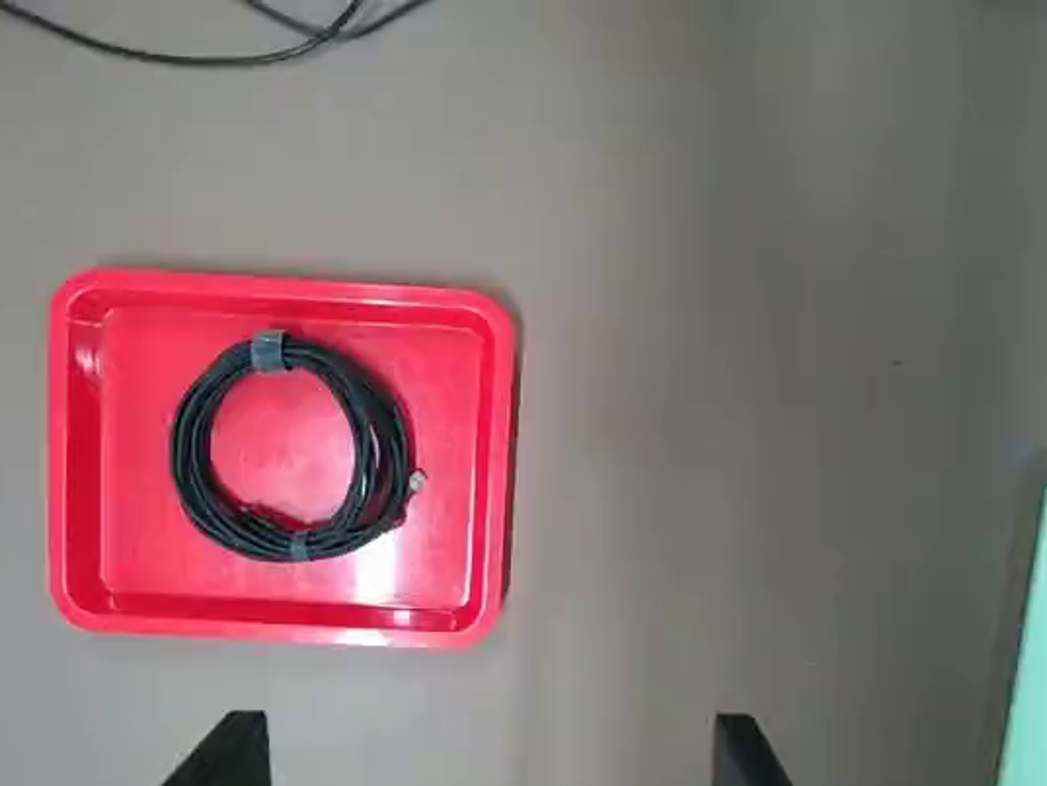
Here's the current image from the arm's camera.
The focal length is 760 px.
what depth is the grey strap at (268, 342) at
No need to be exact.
546 millimeters

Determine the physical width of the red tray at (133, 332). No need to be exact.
340 millimeters

